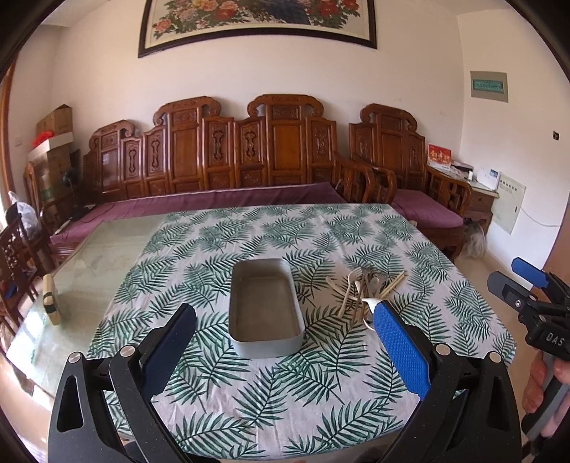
What distance is there between the tin at (264, 308) and the surface at (100, 212)? Approximately 60.4 in.
What distance is there between the surface at (215, 238) and the surface at (185, 208)? Approximately 24.6 in.
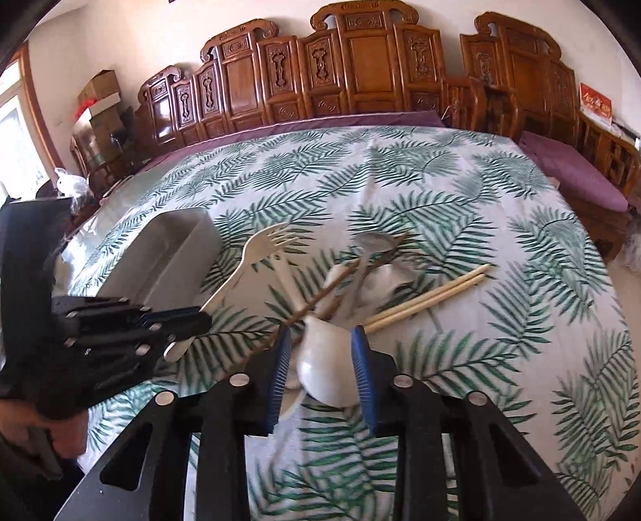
What distance is there between the surface at (388, 140) and the ladle at (329, 363)? Approximately 18.3 in.
What distance is there between the surface at (184, 114) and the surface at (409, 321)? Approximately 70.8 in.
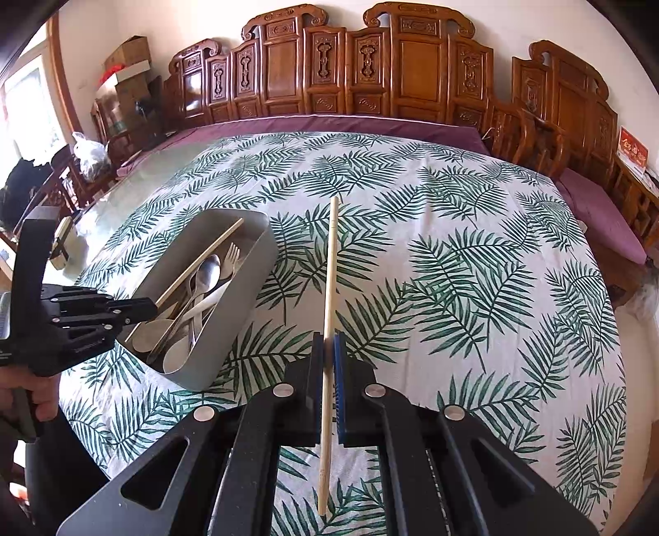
What distance is there between the surface at (532, 175) and the tray at (242, 297)? Approximately 26.3 in.
What distance is there between the surface at (364, 279) and the surface at (302, 232)? Approximately 4.5 in.
